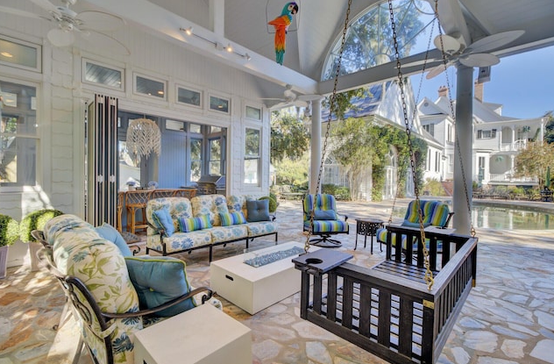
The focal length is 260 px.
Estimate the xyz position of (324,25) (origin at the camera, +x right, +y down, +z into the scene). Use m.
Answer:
(1.09, -3.58, 5.89)

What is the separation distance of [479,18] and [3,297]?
7279 millimetres

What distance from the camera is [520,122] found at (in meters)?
14.1

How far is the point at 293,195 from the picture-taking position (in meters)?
13.4

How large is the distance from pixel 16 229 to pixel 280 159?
1065 centimetres

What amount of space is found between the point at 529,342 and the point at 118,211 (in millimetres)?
6218

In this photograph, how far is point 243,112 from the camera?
7.12m

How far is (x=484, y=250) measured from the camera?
15.4ft

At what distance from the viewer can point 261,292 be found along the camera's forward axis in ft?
8.31

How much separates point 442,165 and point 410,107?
14.8 feet

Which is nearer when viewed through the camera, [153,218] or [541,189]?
[153,218]

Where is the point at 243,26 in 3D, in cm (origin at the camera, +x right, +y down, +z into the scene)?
(-82, -378, 627)

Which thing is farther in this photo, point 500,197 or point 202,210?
point 500,197

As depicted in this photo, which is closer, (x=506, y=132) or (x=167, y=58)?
(x=167, y=58)

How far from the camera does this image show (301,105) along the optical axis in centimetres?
626

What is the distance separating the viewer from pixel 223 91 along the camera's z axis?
21.9 ft

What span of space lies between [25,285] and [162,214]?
1.67 meters

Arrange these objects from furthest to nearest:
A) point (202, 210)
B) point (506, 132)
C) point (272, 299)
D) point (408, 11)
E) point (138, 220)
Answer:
point (506, 132) > point (138, 220) > point (408, 11) > point (202, 210) > point (272, 299)

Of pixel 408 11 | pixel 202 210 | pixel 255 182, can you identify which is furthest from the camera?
pixel 255 182

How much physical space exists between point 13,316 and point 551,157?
15.7 meters

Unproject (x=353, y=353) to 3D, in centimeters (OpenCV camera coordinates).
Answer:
(59, 132, 197)

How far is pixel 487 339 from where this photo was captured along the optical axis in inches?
83.7

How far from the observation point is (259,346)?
203cm
